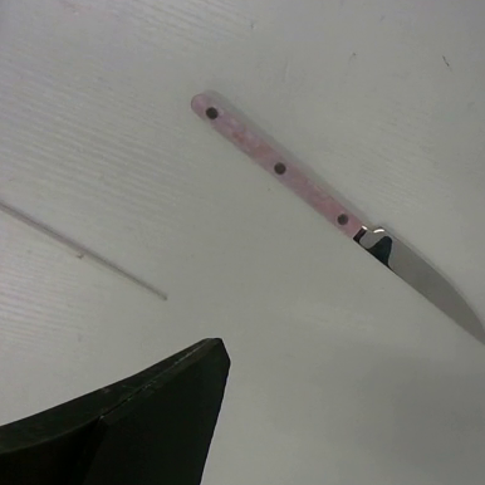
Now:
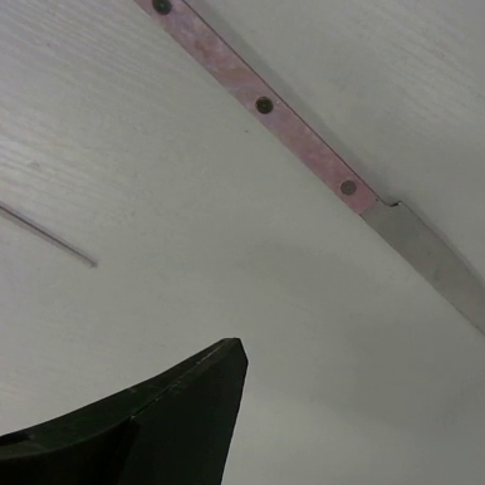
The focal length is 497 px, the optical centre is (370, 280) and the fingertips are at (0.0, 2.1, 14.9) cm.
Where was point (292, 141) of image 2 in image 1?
[300, 190]
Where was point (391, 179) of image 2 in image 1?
[371, 210]
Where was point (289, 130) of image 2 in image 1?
[298, 183]
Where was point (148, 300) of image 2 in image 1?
[204, 324]
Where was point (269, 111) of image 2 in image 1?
[283, 171]
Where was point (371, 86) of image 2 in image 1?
[350, 148]
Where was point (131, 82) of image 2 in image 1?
[192, 164]
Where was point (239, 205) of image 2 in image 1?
[266, 242]
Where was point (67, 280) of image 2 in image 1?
[145, 313]
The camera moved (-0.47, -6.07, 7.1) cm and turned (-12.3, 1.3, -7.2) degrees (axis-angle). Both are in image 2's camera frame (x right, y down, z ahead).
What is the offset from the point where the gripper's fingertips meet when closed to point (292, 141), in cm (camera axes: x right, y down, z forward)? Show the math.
In image 1: (300, 190)
Lens distortion: small
Corrected for the turn = (300, 190) rotated by (12.3, -1.3, 7.2) degrees = (303, 64)
Shift in y = 64 - 141 = -77 px
Pixels from centre = 64 - 280 = -216 px
Depth = (focal length · move down - pixels from centre · move ahead) / shift = (497 · (-6.07) - (-216) · 7.1) / (-77) = (-3016.79 - (-1533.6)) / (-77) = -1483.19 / (-77) = 19.3 cm
Right of the camera = (x - centre x) · depth / focal length = (292 - 370) · 19.3 / 497 = -3.0 cm
Down from the camera = (y - centre y) · depth / focal length = (141 - 280) · 19.3 / 497 = -5.4 cm
Offset = (right, down, depth) - fingertips = (-3.0, -5.4, 19.3) - (0.0, 2.1, 14.9) = (-3.0, -7.5, 4.4) cm
If I closed now, would that point be between the fingertips? no
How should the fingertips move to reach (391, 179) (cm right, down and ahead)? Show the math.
In image 1: (371, 210)
Lens distortion: small
Corrected for the turn = (371, 210) rotated by (12.3, -1.3, 7.2) degrees = (376, 96)
Shift in y = 96 - 179 = -83 px
Pixels from centre = 96 - 280 = -184 px
Depth = (focal length · move down - pixels from centre · move ahead) / shift = (497 · (-6.07) - (-184) · 7.1) / (-83) = (-3016.79 - (-1306.4)) / (-83) = -1710.39 / (-83) = 20.6 cm
Right of the camera = (x - centre x) · depth / focal length = (391 - 370) · 20.6 / 497 = 0.9 cm
Down from the camera = (y - centre y) · depth / focal length = (179 - 280) · 20.6 / 497 = -4.2 cm
Offset = (right, down, depth) - fingertips = (0.9, -4.2, 20.6) - (0.0, 2.1, 14.9) = (0.9, -6.3, 5.7) cm
If I closed now, would that point be between the fingertips? no
